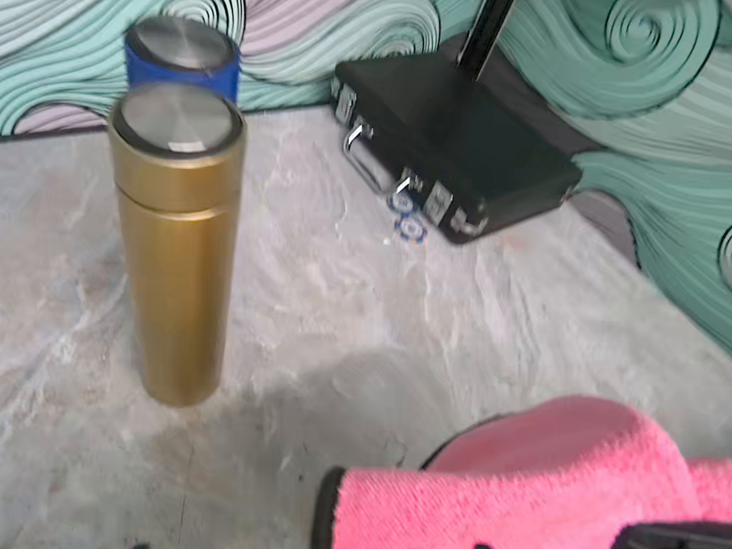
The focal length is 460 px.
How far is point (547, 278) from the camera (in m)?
0.553
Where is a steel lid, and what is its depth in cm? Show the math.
Position in the image: (176, 43)
Edge pixels: (128, 32), (236, 54)
Span in the image = sqrt((236 - 128)^2 + (54 - 32)^2) = 110 px
Actual span ≈ 5.8 cm
Distance from the camera = focal length * actual span / span in the image = 460 * 5.8 / 110 = 24.3 cm
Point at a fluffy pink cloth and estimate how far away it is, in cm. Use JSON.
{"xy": [538, 484], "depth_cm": 15.0}
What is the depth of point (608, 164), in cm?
66.6
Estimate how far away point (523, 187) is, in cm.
54.1
